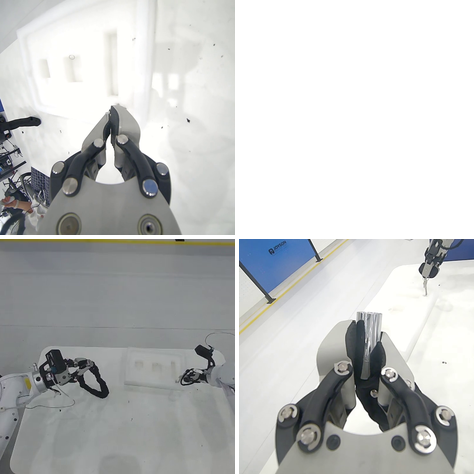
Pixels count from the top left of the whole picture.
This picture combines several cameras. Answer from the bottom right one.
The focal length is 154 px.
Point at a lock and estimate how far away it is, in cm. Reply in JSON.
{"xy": [369, 319], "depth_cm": 11.9}
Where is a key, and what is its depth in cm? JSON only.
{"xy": [425, 287], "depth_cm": 50.1}
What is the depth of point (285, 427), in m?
0.066
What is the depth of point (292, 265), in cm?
293.7
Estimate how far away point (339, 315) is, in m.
1.748
